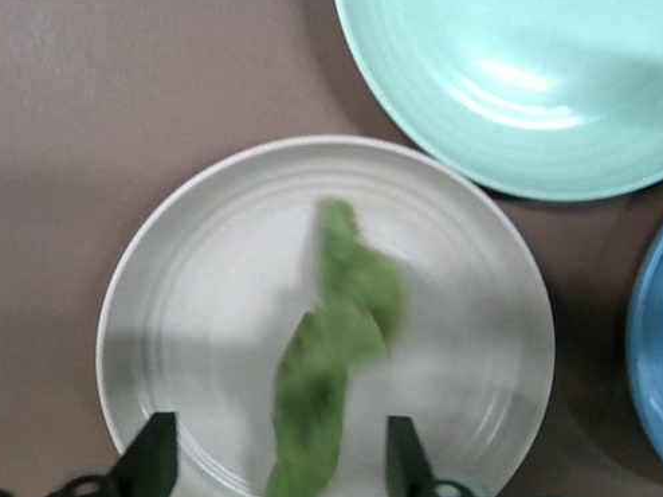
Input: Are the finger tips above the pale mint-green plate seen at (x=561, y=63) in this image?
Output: no
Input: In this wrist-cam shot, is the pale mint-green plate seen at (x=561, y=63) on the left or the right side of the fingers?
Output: right
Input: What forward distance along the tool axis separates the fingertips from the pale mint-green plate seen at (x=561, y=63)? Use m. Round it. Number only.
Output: 0.07
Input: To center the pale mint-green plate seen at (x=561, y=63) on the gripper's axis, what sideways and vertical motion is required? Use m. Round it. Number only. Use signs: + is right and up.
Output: 0.12, 0.14
